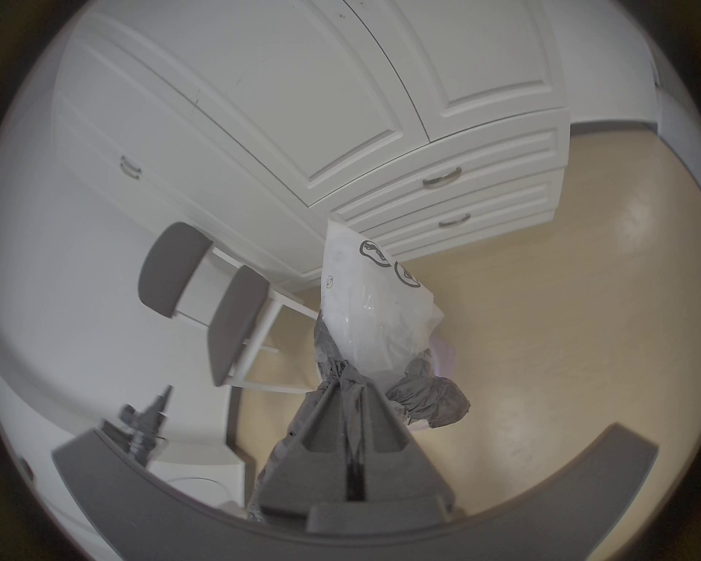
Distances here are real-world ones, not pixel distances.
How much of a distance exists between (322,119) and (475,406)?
856mm

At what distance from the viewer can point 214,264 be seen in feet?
3.049

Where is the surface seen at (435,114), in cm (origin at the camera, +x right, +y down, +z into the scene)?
(18.6, -36.7, 31.2)

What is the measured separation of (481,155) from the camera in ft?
1.186

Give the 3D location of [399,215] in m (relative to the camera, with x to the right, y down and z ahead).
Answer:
(0.158, -0.213, 0.582)

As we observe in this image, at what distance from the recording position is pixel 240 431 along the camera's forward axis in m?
0.914

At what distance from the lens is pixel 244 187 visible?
51.0cm

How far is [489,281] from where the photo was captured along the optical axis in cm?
57.2

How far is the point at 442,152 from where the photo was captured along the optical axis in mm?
382

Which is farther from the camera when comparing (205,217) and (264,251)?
(264,251)

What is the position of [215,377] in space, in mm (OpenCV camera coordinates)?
(-440, 310, 494)

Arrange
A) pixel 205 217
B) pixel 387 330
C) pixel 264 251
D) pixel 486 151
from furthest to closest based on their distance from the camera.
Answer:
pixel 264 251 > pixel 205 217 > pixel 486 151 > pixel 387 330

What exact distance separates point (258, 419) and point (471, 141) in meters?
1.501

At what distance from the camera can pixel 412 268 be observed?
788 millimetres

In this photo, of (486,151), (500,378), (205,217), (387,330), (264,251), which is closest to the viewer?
(387,330)

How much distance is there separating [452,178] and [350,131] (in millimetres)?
292

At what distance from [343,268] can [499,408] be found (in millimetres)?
630

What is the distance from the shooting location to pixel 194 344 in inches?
37.12

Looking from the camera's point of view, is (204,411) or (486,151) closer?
(486,151)

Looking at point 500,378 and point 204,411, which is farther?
point 204,411

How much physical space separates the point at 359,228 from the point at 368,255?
0.562 m

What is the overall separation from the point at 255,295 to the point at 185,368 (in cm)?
91.5

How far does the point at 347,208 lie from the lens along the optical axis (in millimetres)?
578
